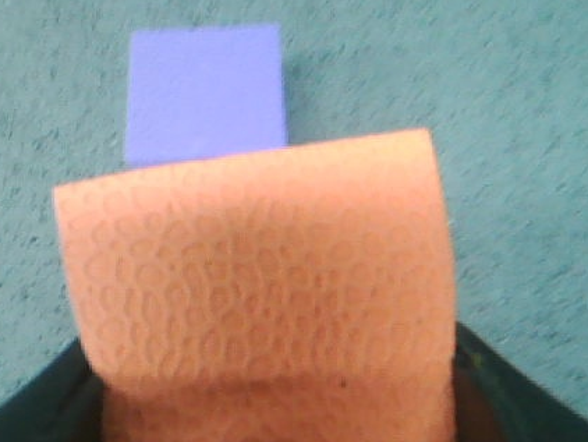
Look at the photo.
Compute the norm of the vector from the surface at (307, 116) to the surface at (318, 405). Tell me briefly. Estimated: 23.6 cm.
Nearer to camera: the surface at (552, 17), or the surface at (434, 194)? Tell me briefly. The surface at (434, 194) is the nearer one.
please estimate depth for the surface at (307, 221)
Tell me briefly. It's 9.8 cm away.
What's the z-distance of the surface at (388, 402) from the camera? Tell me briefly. Close to 9.9 cm.
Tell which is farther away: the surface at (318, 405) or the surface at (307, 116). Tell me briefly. That would be the surface at (307, 116).
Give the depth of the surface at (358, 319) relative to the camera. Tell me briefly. I'd say 9.9 cm.
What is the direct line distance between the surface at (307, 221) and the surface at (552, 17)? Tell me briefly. ~29.2 cm
